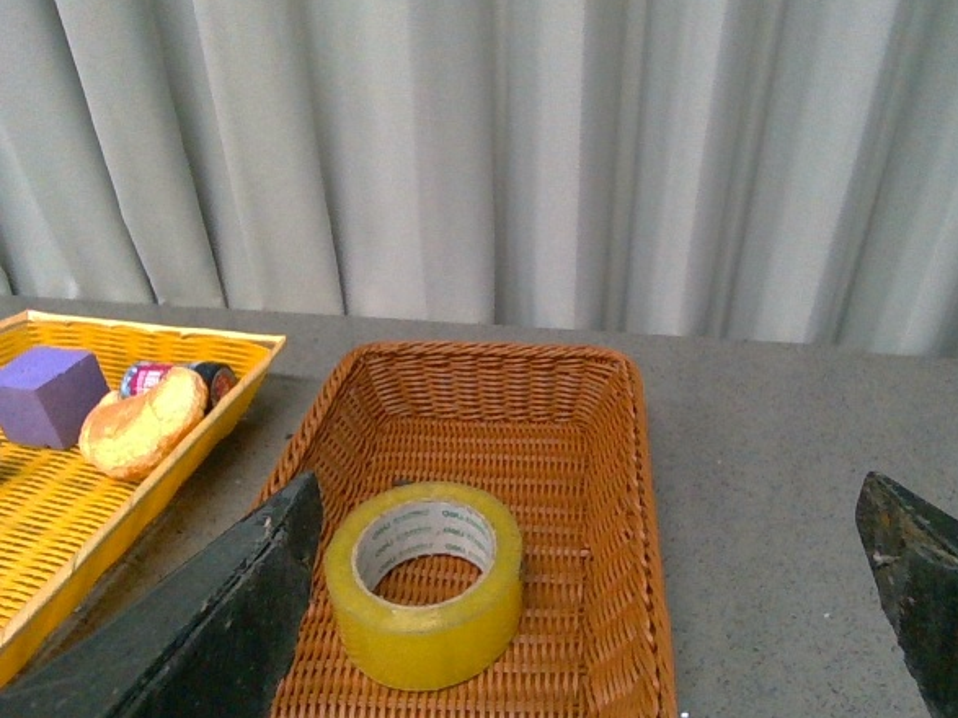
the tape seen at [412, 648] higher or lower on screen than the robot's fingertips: lower
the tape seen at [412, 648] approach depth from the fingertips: 5.1 inches
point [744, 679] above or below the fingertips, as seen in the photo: below
